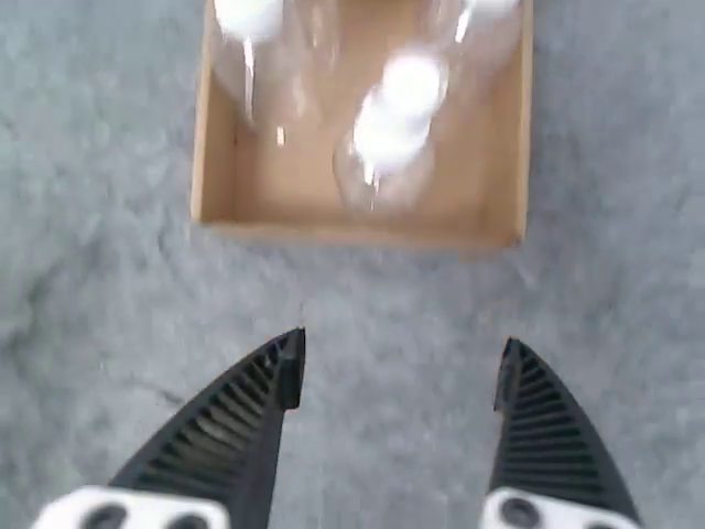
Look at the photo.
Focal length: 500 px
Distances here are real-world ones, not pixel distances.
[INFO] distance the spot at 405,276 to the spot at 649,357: 13.7 centimetres
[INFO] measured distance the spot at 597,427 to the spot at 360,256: 15.6 centimetres
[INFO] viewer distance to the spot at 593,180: 27.8 centimetres
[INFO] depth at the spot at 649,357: 26.7 centimetres
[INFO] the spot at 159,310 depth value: 28.1 centimetres
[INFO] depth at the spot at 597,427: 26.6 centimetres
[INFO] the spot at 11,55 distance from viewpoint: 30.2 centimetres
